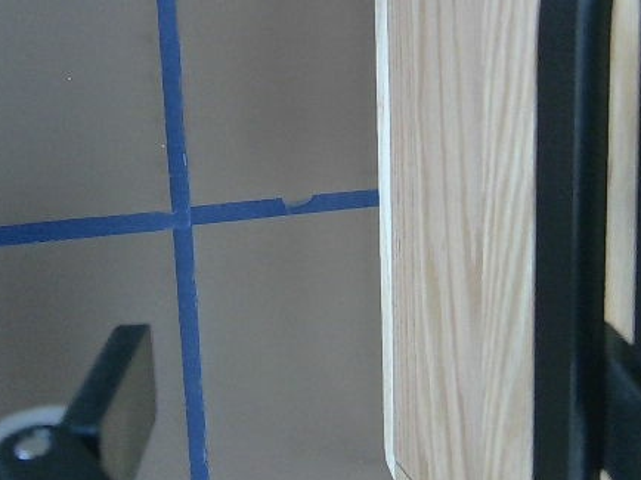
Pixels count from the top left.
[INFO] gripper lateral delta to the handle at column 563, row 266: Right by 3.6 cm
